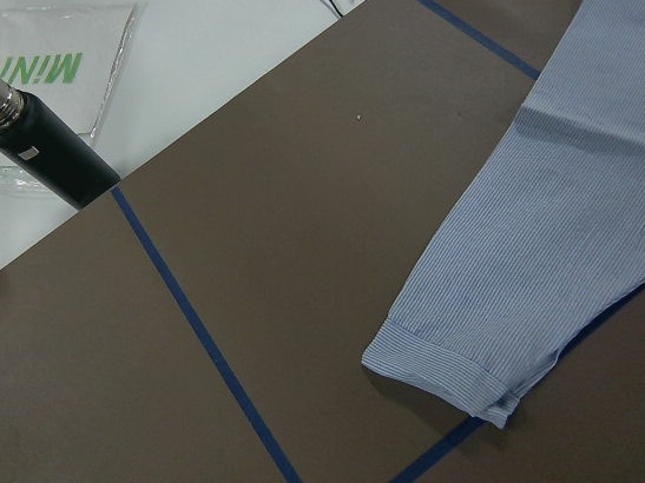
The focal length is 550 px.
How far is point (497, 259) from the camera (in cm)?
45.5
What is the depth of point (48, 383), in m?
0.521
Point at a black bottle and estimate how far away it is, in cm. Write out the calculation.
Location: (20, 126)
Edge pixels: (14, 161), (56, 116)
Apparent size = √((56 - 14)² + (161 - 116)²) = 62 px
True size ≈ 6.6 cm
Distance from the camera = focal length · true size / apparent size = 550 · 6.6 / 62 = 58.5 cm
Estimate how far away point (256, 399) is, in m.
0.462
